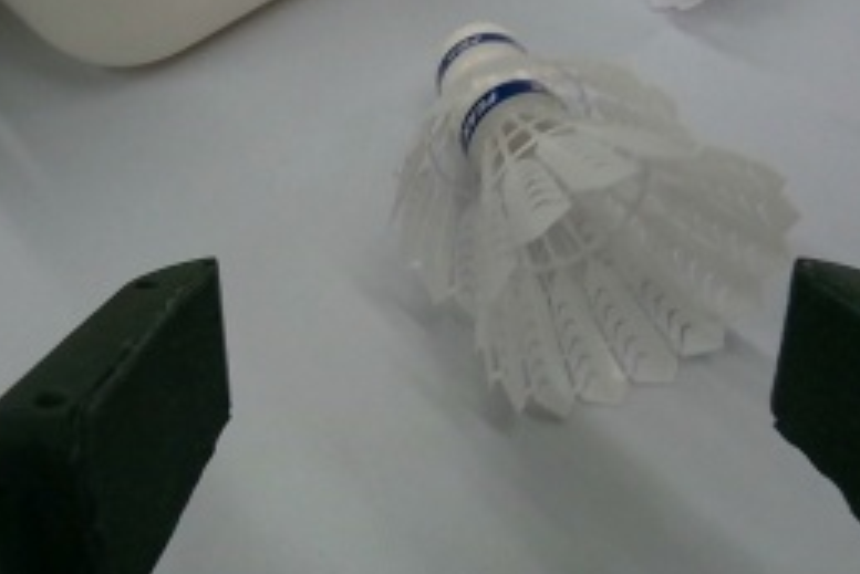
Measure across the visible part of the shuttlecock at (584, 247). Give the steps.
True span ≈ 8.2 cm
Edge pixels: (424, 134), (722, 344)
Span in pixels = sqrt((722 - 424)^2 + (344 - 134)^2) = 365 px
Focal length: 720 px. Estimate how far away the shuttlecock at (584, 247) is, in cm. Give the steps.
Distance from the camera = focal length * true span / span in pixels = 720 * 8.2 / 365 = 16.2 cm
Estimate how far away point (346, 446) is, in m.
0.15
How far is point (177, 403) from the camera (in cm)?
8.3
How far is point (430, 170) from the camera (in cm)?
16.7
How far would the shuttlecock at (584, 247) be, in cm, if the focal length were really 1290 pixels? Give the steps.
Distance from the camera = focal length * true span / span in pixels = 1290 * 8.2 / 365 = 29.0 cm
